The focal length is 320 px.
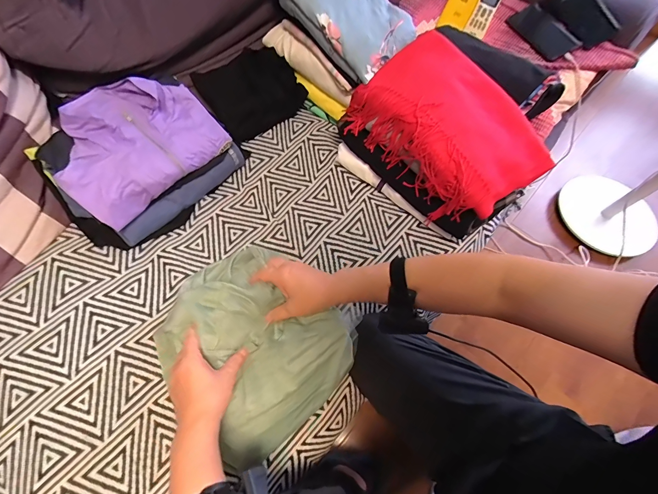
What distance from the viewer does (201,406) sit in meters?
0.40

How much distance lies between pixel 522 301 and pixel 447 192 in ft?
0.88

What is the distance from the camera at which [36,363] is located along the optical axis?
522 mm

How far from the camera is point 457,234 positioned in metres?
0.64

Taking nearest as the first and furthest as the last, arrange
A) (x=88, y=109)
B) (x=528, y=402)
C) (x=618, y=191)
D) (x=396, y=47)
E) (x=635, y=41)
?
1. (x=528, y=402)
2. (x=88, y=109)
3. (x=396, y=47)
4. (x=635, y=41)
5. (x=618, y=191)

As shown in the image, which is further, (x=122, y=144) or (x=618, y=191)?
(x=618, y=191)

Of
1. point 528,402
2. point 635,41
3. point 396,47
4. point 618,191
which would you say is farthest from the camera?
point 618,191

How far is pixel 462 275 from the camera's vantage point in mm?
396

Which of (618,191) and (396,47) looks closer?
(396,47)

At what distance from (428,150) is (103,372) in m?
0.67

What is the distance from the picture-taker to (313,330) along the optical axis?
0.49 m

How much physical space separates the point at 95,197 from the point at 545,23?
3.465ft

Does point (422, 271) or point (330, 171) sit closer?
point (422, 271)

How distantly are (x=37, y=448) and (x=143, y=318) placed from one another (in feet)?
0.74

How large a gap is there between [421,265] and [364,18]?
1.725 ft

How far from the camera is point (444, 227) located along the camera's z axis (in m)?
0.64

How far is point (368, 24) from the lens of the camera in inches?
24.94

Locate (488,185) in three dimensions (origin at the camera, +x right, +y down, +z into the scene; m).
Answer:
(0.285, -0.109, 0.569)

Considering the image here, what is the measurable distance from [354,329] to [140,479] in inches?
15.63

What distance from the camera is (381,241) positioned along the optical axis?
66.9cm

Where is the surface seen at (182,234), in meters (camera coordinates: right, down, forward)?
(-0.308, -0.026, 0.672)

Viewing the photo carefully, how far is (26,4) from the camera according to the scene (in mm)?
525

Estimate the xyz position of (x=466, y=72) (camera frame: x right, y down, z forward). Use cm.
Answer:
(27.0, -34.3, 62.8)
